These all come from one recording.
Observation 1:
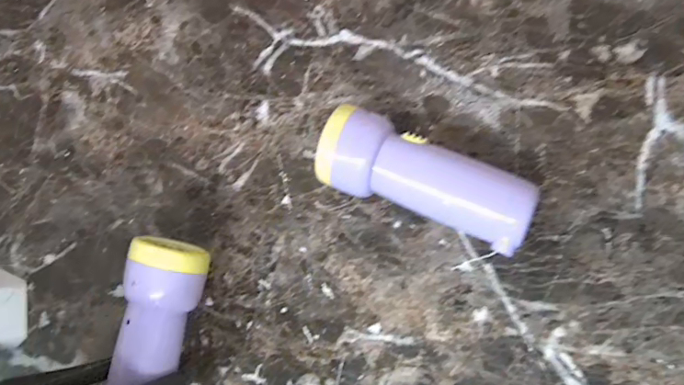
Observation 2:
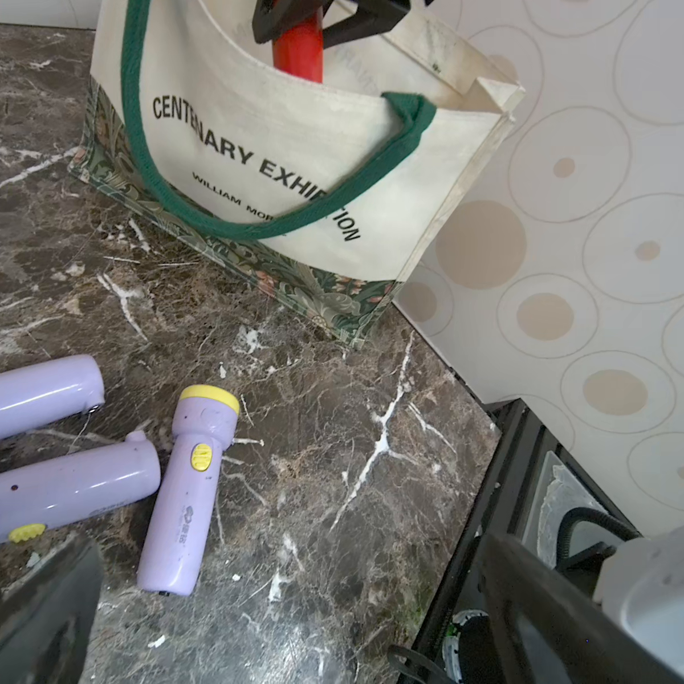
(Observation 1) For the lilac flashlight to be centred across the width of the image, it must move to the left.
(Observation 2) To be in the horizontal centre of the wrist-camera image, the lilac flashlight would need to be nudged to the right.
